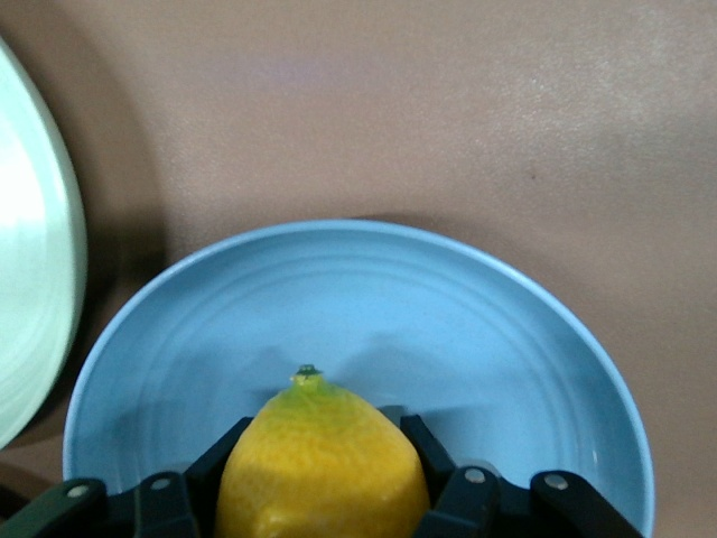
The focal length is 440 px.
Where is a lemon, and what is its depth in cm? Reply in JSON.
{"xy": [319, 467], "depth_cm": 10.4}
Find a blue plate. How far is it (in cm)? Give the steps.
Location: (409, 316)
Opposite edges: (97, 344), (626, 387)
Span in pixels = sqrt((626 - 97)^2 + (387 - 344)^2) = 531 px
Real span: about 16.4 cm
Distance from the camera = focal length * real span / span in pixels = 440 * 16.4 / 531 = 13.6 cm
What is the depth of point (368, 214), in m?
0.15
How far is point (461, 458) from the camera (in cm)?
16.0
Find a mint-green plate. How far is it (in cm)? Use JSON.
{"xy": [43, 240], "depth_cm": 15.1}
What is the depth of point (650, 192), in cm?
14.2
